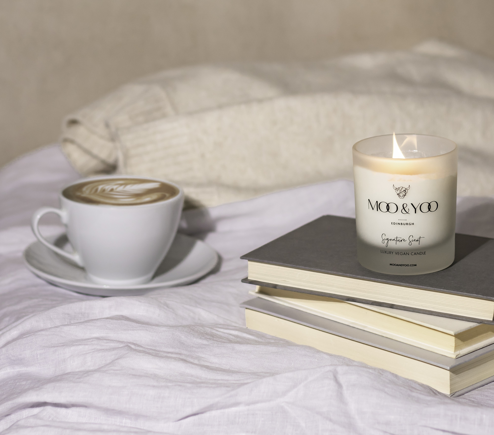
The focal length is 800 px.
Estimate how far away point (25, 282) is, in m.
0.679
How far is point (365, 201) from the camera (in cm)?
52.7
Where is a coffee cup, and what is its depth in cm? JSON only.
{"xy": [117, 226], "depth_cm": 64.6}
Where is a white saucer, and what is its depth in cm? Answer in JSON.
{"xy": [166, 275], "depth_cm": 70.6}
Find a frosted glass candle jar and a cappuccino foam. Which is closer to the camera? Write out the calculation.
Frosted glass candle jar: at (405, 203), depth ~ 51.2 cm
Cappuccino foam: at (120, 191), depth ~ 69.1 cm
Comparison: 51.2 < 69.1
Closer to the camera: frosted glass candle jar
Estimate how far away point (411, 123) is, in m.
0.922
